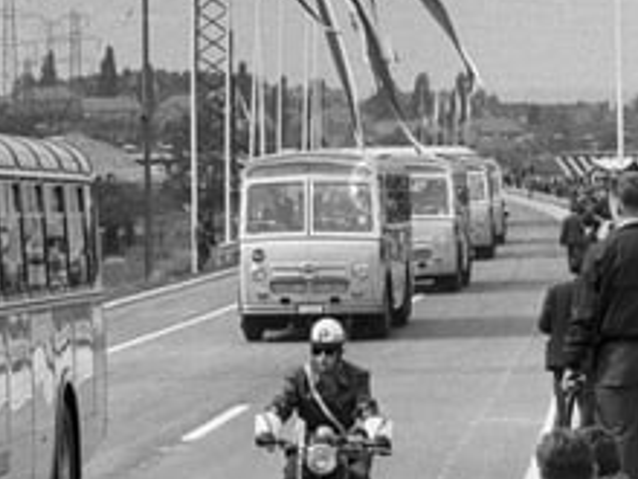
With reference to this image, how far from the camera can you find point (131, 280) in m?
79.3

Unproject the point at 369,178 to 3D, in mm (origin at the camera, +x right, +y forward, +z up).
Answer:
(763, 44609, 917)

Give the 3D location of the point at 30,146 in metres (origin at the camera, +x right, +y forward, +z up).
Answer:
(-1.99, 20.35, 0.64)

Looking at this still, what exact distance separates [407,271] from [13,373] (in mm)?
30214

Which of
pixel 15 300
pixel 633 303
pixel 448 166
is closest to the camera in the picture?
pixel 633 303

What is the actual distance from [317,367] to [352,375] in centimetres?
21

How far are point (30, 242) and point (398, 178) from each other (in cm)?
2906

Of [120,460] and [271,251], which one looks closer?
[120,460]

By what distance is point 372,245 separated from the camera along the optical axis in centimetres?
4361

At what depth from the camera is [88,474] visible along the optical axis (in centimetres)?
2428

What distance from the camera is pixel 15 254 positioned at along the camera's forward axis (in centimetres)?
1892

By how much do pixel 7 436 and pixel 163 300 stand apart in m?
44.2

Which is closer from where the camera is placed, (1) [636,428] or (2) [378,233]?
(1) [636,428]

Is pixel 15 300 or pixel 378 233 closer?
pixel 15 300

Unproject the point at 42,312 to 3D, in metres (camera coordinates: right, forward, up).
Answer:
(-1.84, 19.58, -0.48)

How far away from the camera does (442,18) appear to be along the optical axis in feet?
183

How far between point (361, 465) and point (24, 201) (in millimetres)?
4046

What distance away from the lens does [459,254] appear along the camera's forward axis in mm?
61608

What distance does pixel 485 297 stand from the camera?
58.4 m

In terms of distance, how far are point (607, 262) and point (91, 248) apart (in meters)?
8.45

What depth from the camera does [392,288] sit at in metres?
45.8

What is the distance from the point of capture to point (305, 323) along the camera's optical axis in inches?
1787

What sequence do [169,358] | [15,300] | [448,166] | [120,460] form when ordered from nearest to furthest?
[15,300], [120,460], [169,358], [448,166]
